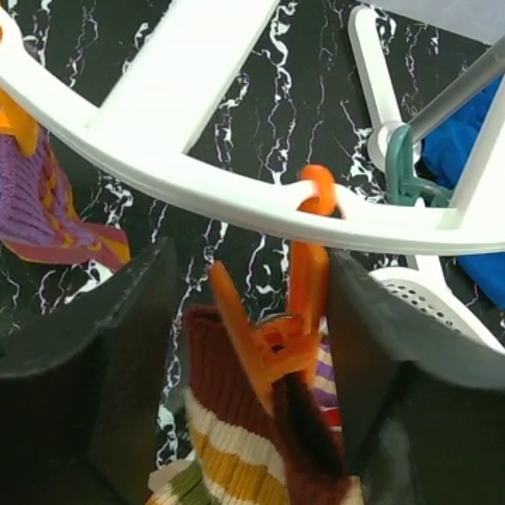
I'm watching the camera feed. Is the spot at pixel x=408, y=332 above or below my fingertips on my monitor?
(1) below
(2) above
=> 1
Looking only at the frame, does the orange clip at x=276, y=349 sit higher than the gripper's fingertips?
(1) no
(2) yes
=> 1
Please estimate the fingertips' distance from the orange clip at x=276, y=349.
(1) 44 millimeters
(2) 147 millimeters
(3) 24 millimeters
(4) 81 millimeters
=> 3
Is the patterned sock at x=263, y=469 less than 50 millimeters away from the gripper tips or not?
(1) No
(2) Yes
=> 1
